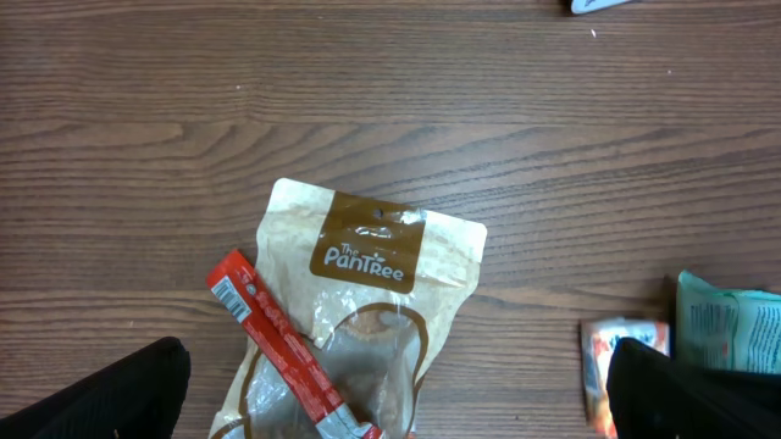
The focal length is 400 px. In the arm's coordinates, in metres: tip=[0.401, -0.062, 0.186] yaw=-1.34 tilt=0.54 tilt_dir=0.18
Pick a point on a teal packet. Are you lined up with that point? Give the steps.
Teal packet: at (727, 321)
Where the gripper would land: (383, 294)
Gap right in the picture ≈ 0.229 m
Gap up in the picture ≈ -0.016 m
Picture right, in the arm's axes = (cos(yaw), sin(yaw)) = (cos(-1.34), sin(-1.34)) = (0.229, -0.973)
Picture up, in the arm's axes = (-sin(yaw), cos(yaw)) = (0.973, 0.229)
Move = gap right × picture right + gap up × picture up = 0.229 × (0.229, -0.973) + (-0.016) × (0.973, 0.229) = (0.037, -0.226) m
Target = tip + move = (0.401, -0.062) + (0.037, -0.226) = (0.438, -0.288) m
Length of the move = √(0.037² + (-0.226)²) = 0.229 m
Lined up (within 0.02 m)? 0.229 ≥ 0.02, so no
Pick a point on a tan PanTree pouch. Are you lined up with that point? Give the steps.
Tan PanTree pouch: at (367, 266)
Where the gripper would land: (383, 294)
Gap right in the picture ≈ -0.010 m
Gap up in the picture ≈ 0.017 m
Picture right, in the arm's axes = (cos(yaw), sin(yaw)) = (cos(-1.34), sin(-1.34)) = (0.229, -0.973)
Picture up, in the arm's axes = (-sin(yaw), cos(yaw)) = (0.973, 0.229)
Move = gap right × picture right + gap up × picture up = -0.010 × (0.229, -0.973) + 0.017 × (0.973, 0.229) = (0.014, 0.014) m
Target = tip + move = (0.401, -0.062) + (0.014, 0.014) = (0.415, -0.048) m
Length of the move = √(0.014² + 0.014²) = 0.01980 m
Lined up (within 0.02 m)? 0.01980 < 0.02, so yes
